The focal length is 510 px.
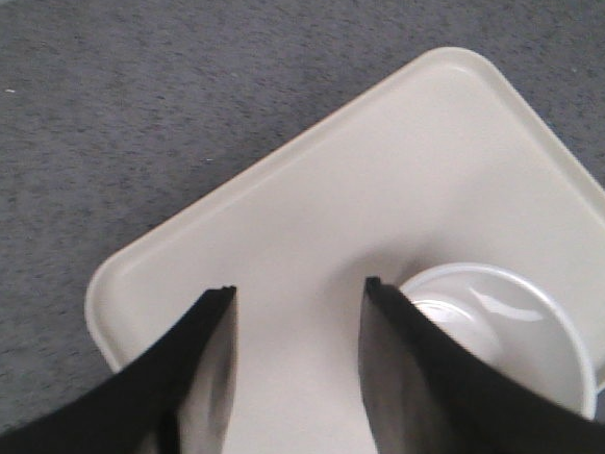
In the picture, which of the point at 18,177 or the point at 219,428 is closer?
the point at 219,428

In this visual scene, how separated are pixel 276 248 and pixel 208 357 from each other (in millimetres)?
227

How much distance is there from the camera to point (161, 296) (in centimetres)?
31.0

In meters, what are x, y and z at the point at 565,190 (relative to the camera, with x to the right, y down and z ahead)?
(0.169, -0.024, 0.331)

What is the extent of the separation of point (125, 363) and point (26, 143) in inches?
6.14

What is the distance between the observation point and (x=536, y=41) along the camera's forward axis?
356 millimetres

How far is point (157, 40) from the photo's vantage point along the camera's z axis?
1.135ft

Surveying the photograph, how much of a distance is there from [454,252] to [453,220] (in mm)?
21

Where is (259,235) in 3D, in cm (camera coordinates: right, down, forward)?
(-2.7, 0.5, 31.9)

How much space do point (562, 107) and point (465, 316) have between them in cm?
16.0

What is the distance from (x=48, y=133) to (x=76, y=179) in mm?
37

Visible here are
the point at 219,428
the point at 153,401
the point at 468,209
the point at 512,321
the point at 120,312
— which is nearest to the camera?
the point at 153,401

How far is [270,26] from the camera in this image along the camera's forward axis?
13.80 inches

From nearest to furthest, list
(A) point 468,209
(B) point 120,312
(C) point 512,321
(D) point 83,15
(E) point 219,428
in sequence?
(E) point 219,428 → (C) point 512,321 → (B) point 120,312 → (A) point 468,209 → (D) point 83,15

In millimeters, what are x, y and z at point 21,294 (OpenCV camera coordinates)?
(-168, 40, 310)

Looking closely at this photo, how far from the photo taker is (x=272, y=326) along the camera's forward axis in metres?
0.309

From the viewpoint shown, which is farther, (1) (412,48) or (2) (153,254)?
(1) (412,48)

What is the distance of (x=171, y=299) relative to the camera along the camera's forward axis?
310 mm

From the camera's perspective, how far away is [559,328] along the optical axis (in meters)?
0.264

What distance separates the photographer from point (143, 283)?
0.310m

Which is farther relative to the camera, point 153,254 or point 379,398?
point 153,254

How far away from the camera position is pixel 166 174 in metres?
0.327

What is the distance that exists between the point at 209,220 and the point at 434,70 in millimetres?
180
